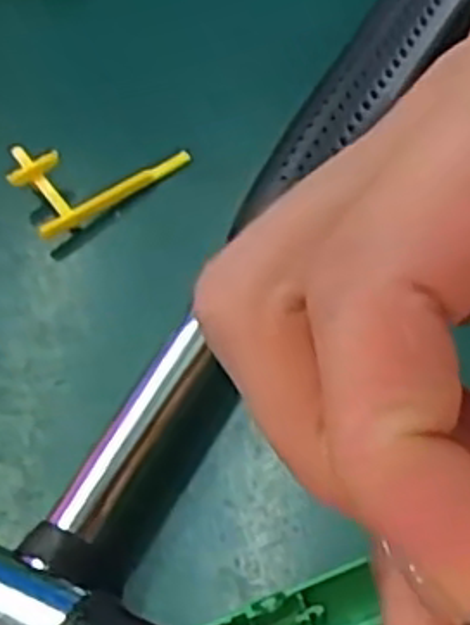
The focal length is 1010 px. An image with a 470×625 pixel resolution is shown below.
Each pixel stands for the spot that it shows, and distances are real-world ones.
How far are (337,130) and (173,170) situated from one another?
0.05 meters

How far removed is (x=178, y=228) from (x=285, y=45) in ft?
0.29

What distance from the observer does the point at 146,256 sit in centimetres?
26.3

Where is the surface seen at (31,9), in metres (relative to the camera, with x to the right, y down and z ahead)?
(-0.059, -0.088, 0.326)

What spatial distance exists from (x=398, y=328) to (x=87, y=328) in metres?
0.15

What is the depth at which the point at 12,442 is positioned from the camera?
9.30 inches

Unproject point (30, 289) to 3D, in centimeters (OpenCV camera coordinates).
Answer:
(-5.0, -0.5, 26.1)

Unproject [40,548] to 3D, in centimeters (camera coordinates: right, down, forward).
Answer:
(-3.9, 4.7, 20.1)

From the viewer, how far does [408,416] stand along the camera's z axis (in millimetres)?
114

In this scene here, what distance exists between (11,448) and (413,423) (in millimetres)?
142

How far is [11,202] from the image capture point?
11.17 inches

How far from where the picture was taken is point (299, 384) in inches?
5.12

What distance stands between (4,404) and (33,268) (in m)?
0.04

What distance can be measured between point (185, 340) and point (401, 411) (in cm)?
11.5

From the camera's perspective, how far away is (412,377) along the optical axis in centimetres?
11.4

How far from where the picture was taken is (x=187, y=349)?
226mm

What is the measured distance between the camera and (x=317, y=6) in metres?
0.33

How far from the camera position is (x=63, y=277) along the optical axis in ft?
0.86
